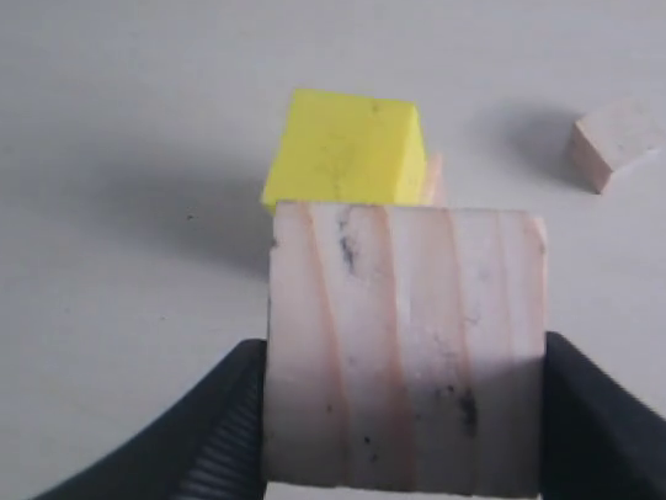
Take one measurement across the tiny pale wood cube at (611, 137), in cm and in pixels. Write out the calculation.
True span ≈ 4.1 cm
Opposite edges: (593, 112), (633, 166)
Span in the image = √((633 - 593)² + (166 - 112)²) = 67 px
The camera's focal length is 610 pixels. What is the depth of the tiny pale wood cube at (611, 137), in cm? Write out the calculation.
Depth = focal length × true span / span in the image = 610 × 4.1 / 67 = 37.3 cm
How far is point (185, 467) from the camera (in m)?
0.074
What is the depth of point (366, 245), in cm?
10.4
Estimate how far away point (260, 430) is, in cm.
10.4
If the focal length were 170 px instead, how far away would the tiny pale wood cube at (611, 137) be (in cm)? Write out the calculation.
Depth = focal length × true span / span in the image = 170 × 4.1 / 67 = 10.4 cm
